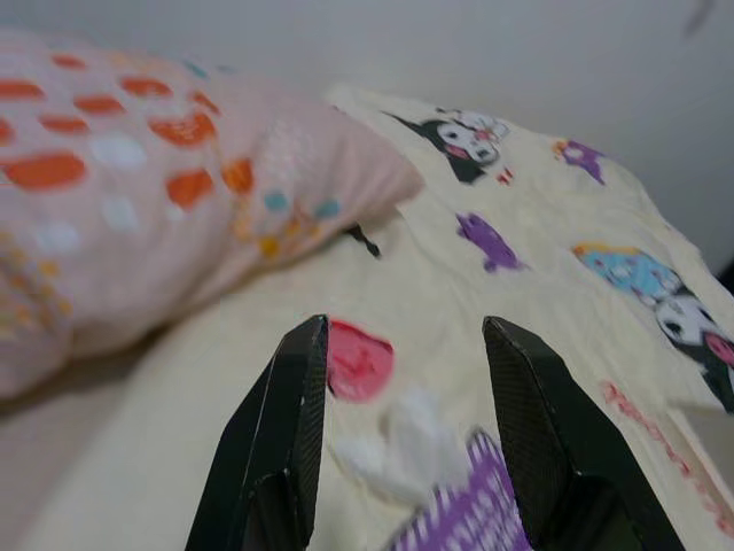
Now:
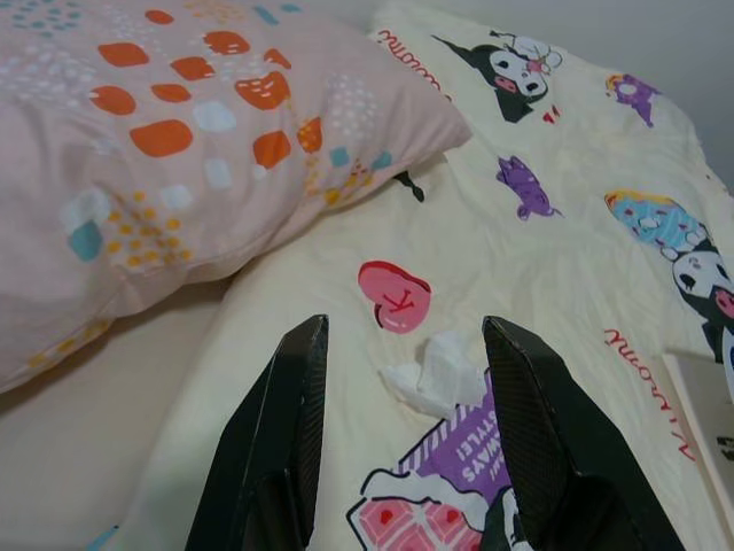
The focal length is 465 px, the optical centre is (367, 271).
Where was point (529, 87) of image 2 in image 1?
[480, 154]
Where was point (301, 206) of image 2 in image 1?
[229, 255]
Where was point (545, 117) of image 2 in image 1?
[499, 178]
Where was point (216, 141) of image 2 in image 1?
[118, 177]
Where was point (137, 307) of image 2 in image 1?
[10, 389]
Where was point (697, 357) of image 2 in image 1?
[707, 411]
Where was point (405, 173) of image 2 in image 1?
[357, 228]
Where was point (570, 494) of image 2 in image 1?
on the gripper
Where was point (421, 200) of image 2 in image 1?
[377, 256]
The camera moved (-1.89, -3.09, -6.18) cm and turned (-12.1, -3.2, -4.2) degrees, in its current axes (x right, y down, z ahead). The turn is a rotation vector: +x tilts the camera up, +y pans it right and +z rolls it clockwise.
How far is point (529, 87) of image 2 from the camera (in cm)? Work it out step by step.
Same point in image 1: (480, 154)
Lens distortion: small
Corrected for the turn = (480, 154) rotated by (12.1, 3.2, 4.2) degrees = (531, 50)
Disparity in y = 50 − 87 = -37 px
Pixels from centre = 50 − 271 = -221 px
Depth = (focal length × move down − pixels from centre × move ahead) / disparity = (465 × (-3.09) − (-221) × (-6.18)) / (-37) = (-1436.85 − 1365.78) / (-37) = -2802.63 / (-37) = 75.7 cm
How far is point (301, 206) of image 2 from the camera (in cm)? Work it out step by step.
Same point in image 1: (229, 255)
Lens distortion: small
Corrected for the turn = (229, 255) rotated by (12.1, 3.2, 4.2) degrees = (258, 146)
Disparity in y = 146 − 206 = -60 px
Pixels from centre = 146 − 271 = -125 px
Depth = (focal length × move down − pixels from centre × move ahead) / disparity = (465 × (-3.09) − (-125) × (-6.18)) / (-60) = (-1436.85 − 772.5) / (-60) = -2209.35 / (-60) = 36.8 cm
